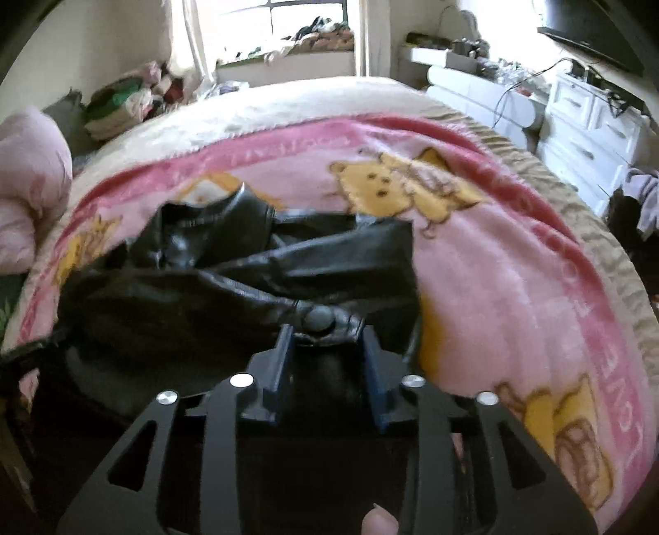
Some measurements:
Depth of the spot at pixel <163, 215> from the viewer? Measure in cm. Roughly 26.8 cm.
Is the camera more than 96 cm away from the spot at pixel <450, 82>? Yep.
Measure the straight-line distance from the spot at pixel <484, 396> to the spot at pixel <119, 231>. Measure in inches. Roughly 19.5 in.
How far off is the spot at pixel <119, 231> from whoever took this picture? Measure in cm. Roughly 32.1 cm.
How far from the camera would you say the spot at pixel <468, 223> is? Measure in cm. Roughly 25.3 cm.
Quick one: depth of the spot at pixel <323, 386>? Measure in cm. Roughly 11.9 cm.
